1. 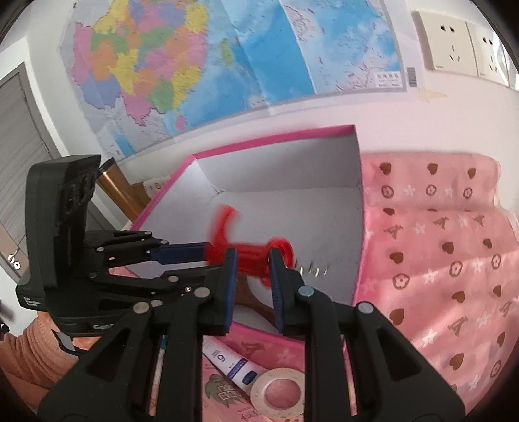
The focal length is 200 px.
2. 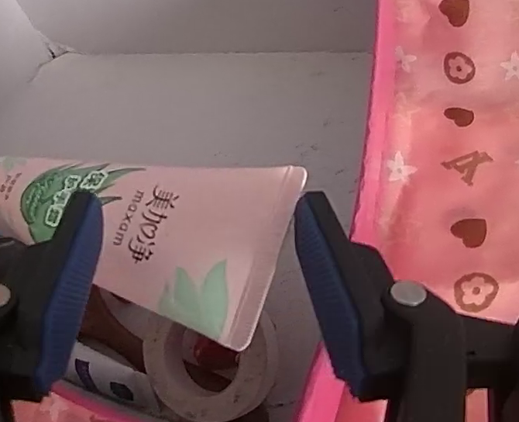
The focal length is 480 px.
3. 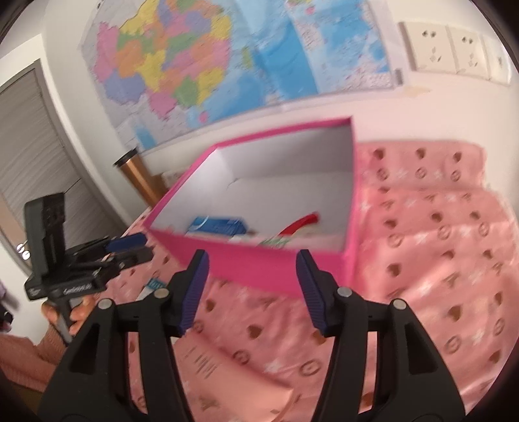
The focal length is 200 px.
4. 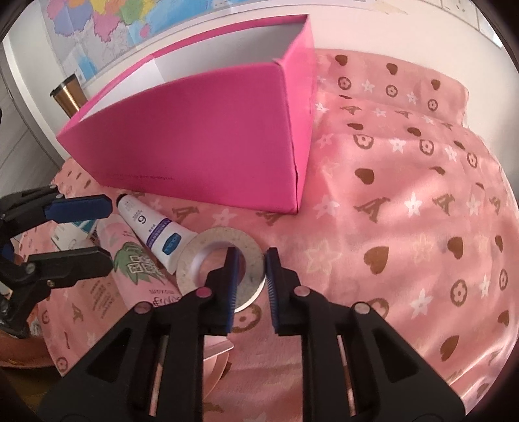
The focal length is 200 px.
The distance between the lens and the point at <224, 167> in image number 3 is 45.1 centimetres.
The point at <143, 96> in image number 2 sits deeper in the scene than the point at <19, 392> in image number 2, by 25.0 centimetres.
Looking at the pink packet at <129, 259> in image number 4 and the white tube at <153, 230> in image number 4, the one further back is the white tube.
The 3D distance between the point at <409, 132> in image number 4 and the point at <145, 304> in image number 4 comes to 27.2 centimetres.
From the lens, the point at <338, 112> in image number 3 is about 29.7 centimetres away.
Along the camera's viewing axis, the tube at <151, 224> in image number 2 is 12.9 centimetres out.
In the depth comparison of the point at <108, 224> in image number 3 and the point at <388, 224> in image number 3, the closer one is the point at <388, 224> in image number 3.
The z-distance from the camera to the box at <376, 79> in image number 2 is 14.5 centimetres.
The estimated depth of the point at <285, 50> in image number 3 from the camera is 25.7 centimetres.
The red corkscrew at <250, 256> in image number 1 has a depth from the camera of 13.2 centimetres.
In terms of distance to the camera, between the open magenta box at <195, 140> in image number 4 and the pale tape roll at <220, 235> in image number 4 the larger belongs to the pale tape roll.
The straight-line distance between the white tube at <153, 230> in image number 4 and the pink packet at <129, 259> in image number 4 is 3.6 centimetres.
